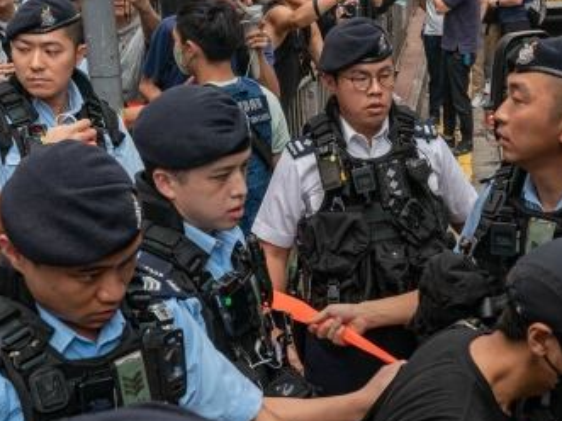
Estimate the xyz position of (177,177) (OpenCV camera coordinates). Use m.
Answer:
(-0.30, -0.09, 3.50)

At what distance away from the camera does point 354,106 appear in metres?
4.31

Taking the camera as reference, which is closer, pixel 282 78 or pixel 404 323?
pixel 404 323

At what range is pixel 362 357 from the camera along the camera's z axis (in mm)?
4244

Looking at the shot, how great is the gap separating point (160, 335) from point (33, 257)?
372mm

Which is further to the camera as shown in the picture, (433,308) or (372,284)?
(372,284)

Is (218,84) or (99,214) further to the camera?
(218,84)

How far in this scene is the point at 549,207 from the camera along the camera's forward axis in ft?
11.2

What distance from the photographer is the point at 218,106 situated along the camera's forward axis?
137 inches

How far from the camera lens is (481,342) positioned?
2566 millimetres

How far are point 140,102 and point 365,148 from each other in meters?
2.97

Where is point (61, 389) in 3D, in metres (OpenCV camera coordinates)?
(-0.43, 0.36, 2.37)

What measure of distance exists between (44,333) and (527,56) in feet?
5.61

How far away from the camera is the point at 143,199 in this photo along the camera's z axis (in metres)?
3.59

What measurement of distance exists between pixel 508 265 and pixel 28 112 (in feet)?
6.35

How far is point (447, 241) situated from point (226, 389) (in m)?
1.77

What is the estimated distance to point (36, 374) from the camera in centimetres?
236

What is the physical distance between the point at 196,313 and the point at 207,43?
2358 mm

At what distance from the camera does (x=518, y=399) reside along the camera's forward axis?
101 inches

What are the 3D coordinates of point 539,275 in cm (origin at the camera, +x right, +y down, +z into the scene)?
(55, 14, 247)

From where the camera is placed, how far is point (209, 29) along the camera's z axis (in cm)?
513

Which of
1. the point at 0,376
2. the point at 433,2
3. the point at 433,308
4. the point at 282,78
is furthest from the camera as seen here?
the point at 433,2

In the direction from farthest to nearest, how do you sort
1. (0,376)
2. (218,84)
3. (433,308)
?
(218,84) → (433,308) → (0,376)
